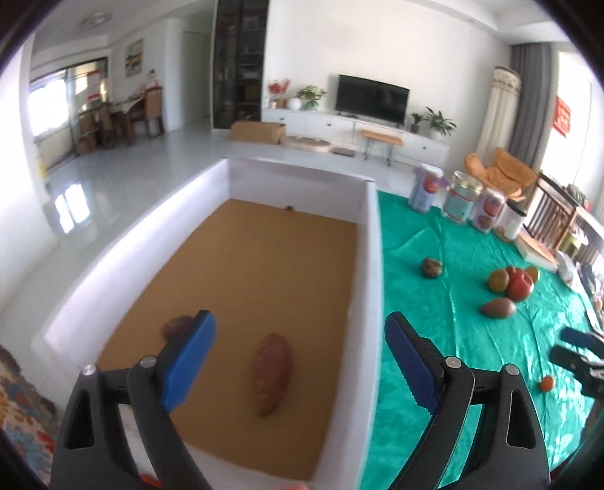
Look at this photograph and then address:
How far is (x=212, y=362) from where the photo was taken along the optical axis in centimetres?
22.6

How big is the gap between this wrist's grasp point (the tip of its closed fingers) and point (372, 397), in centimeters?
8.5

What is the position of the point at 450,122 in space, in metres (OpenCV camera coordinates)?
(1.851, -1.563, 2.096)

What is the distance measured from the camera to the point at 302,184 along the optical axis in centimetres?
42.4

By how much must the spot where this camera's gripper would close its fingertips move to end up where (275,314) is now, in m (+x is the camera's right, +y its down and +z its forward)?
(-0.030, 0.047, 0.156)

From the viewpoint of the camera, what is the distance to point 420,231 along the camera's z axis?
0.464 m

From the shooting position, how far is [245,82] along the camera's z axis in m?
2.416

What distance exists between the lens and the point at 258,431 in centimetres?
17.4

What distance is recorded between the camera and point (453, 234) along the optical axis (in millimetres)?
478

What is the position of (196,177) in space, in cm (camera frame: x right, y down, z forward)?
(-17.3, -12.1, 35.2)

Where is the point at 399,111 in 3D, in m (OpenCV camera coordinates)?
(1.199, -1.658, 2.249)

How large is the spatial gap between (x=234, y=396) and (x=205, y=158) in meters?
2.411

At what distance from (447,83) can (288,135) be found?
7.113 feet

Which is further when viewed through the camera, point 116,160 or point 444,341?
point 116,160

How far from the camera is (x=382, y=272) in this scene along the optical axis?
363mm

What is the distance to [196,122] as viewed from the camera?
12.043ft

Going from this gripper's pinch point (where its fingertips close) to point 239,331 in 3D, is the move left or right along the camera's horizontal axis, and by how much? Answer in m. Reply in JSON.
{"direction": "left", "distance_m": 0.071}

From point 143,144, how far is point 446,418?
398.2 centimetres

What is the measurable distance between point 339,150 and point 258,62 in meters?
1.582

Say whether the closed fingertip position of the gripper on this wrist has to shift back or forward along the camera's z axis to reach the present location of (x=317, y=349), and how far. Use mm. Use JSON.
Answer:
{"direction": "forward", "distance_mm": 122}

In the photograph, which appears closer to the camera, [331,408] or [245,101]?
[331,408]

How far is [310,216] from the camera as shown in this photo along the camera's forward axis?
459 mm

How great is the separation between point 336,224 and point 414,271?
17.2cm

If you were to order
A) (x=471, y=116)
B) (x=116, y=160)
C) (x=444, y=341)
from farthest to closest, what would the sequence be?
(x=116, y=160) > (x=471, y=116) > (x=444, y=341)

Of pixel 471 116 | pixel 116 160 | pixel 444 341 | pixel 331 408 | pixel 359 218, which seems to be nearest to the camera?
pixel 331 408

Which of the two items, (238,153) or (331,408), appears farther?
(238,153)

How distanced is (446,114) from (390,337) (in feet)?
10.277
